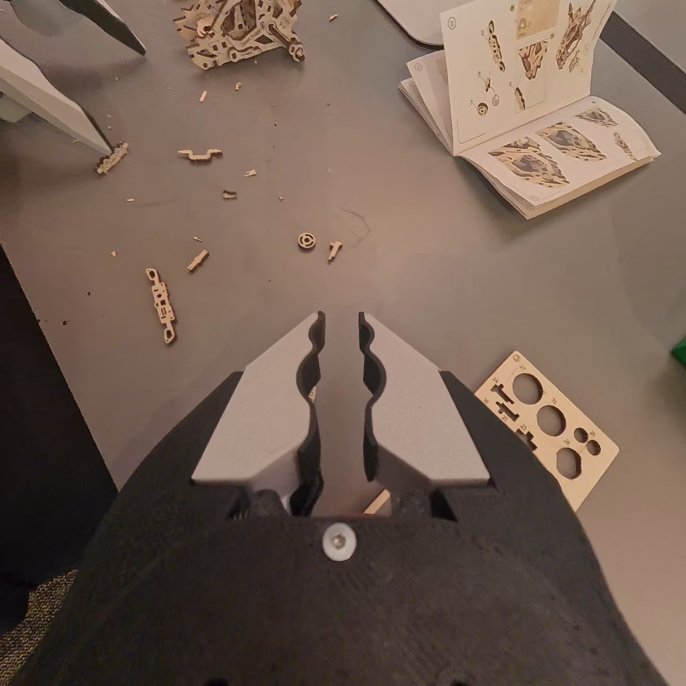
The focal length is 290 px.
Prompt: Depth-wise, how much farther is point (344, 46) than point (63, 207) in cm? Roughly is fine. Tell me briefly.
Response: It's 6 cm farther away.

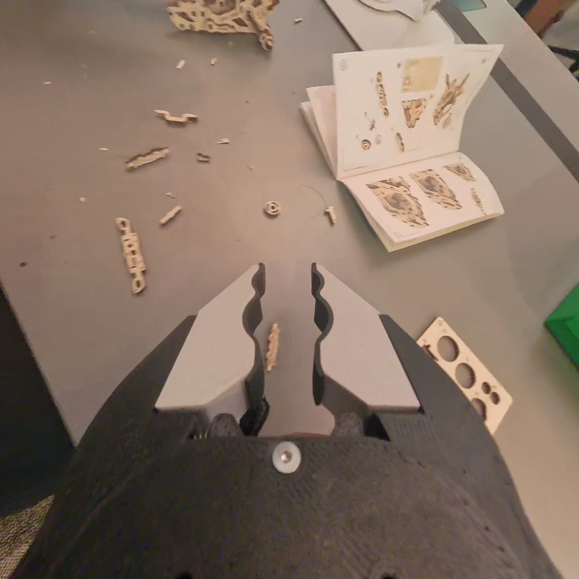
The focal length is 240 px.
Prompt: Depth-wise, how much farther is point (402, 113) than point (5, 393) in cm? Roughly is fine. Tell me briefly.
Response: It's 8 cm farther away.

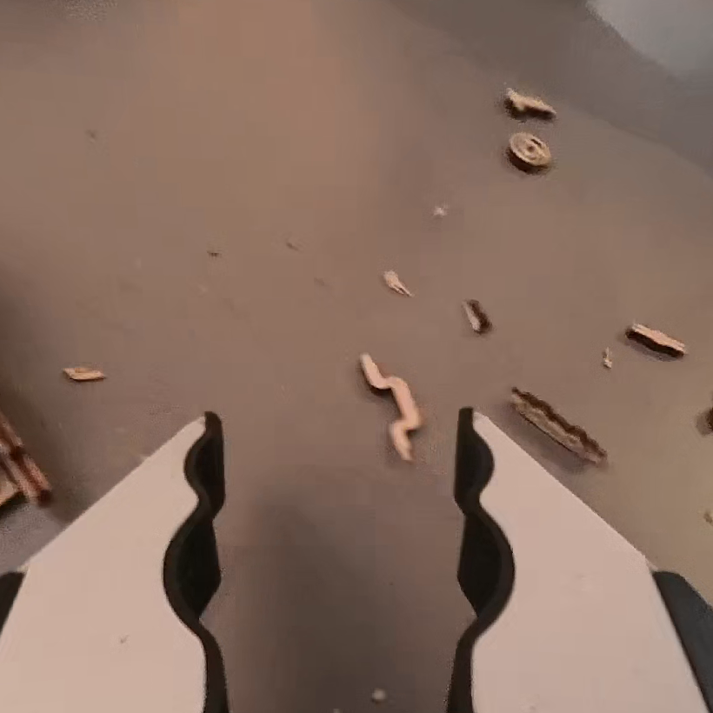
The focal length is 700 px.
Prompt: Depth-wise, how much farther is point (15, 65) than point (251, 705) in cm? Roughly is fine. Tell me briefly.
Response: It's 8 cm farther away.

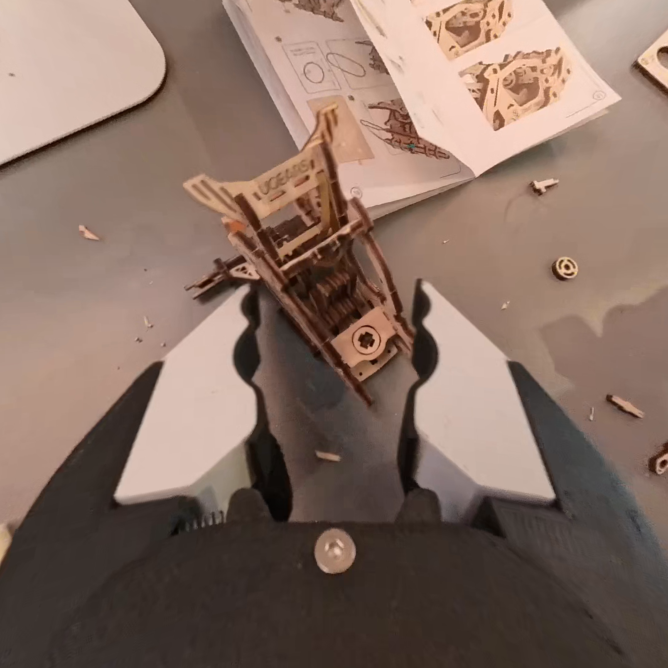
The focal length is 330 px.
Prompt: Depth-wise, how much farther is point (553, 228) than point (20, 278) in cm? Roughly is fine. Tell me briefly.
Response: It's 4 cm farther away.

